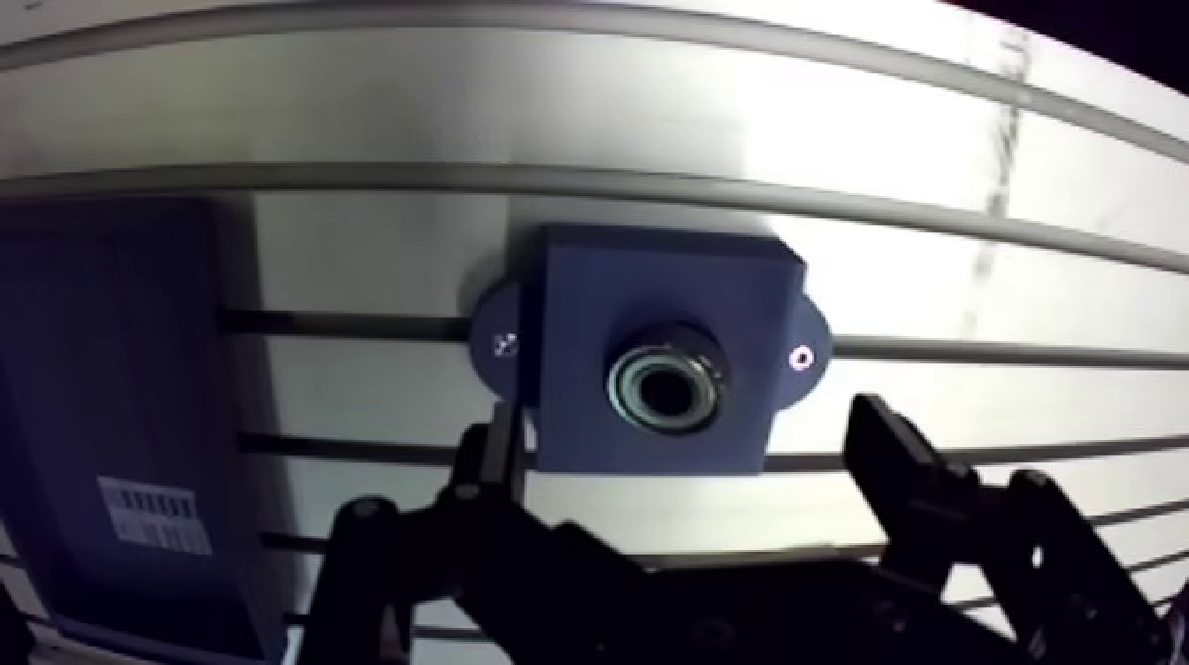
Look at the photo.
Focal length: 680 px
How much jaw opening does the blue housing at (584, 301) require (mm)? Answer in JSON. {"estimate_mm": 77}
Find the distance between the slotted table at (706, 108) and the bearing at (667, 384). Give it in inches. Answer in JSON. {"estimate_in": 3.2}
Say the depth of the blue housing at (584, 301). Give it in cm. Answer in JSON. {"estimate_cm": 18.9}
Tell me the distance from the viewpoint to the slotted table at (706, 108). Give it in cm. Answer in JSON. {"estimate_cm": 18.9}
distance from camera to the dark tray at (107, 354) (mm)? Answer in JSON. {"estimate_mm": 208}
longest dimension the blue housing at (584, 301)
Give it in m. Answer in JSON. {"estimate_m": 0.119}
